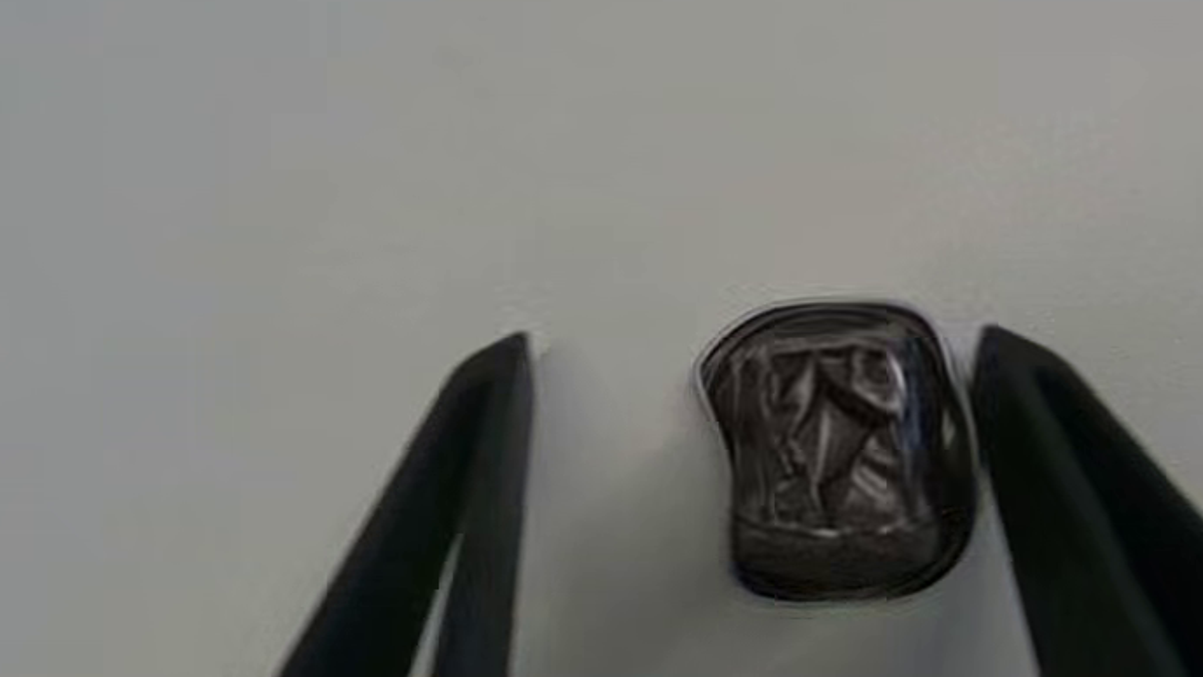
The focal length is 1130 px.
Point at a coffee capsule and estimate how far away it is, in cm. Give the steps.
Location: (840, 452)
Edge pixels: (728, 471), (966, 431)
Apparent size = sqrt((966 - 728)^2 + (471 - 431)^2) = 241 px
Real size: about 2.7 cm
Distance = focal length * real size / apparent size = 1130 * 2.7 / 241 = 12.7 cm
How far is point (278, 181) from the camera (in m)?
0.14
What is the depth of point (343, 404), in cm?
13.9
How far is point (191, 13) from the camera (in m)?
0.15
